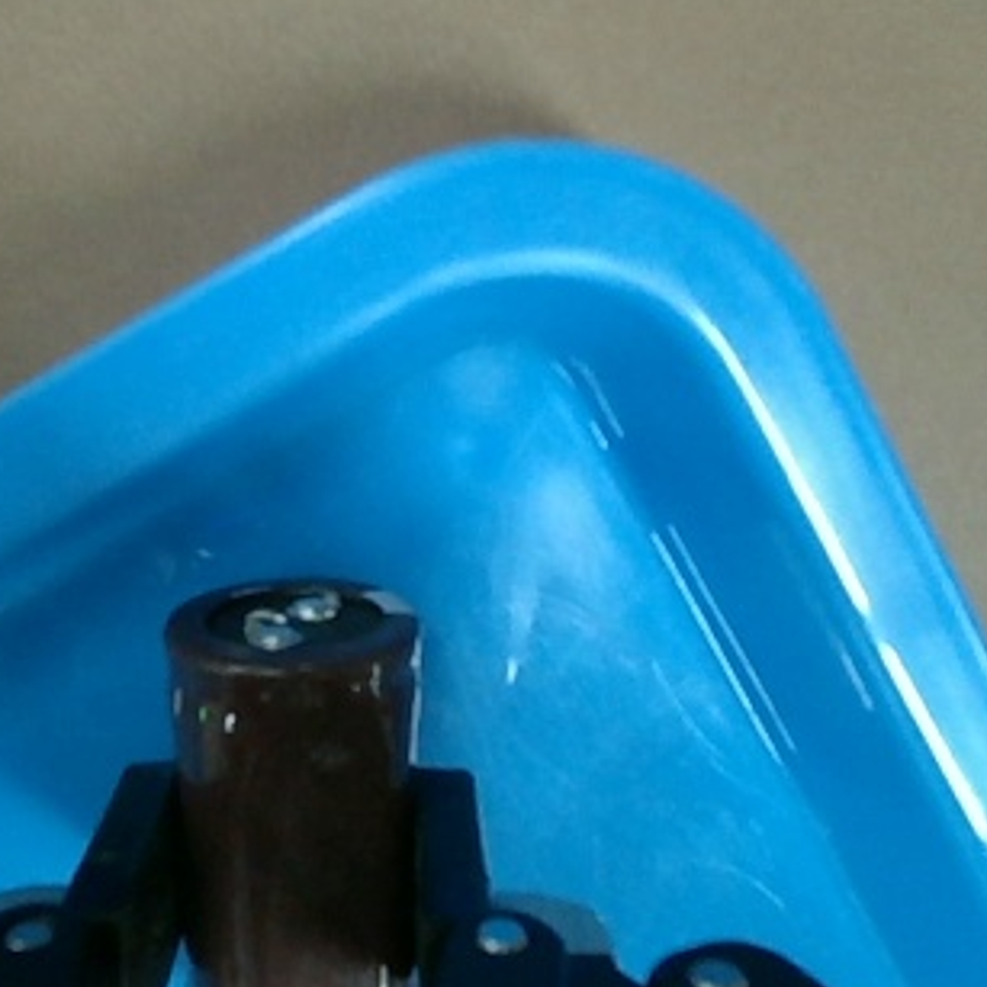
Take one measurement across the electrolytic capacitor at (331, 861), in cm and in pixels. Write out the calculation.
Actual size ≈ 2.6 cm
Opposite edges: (185, 871), (413, 857)
Size in pixels = √((413 - 185)² + (871 - 857)²) = 228 px
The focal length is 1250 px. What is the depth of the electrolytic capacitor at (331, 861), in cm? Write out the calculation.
Depth = focal length · actual size / size in pixels = 1250 · 2.6 / 228 = 14.3 cm
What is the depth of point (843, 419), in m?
0.133
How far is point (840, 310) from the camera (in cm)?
16.4
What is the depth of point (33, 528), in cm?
12.7
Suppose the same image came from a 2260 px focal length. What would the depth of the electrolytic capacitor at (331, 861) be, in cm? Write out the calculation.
Depth = focal length · actual size / size in pixels = 2260 · 2.6 / 228 = 25.8 cm
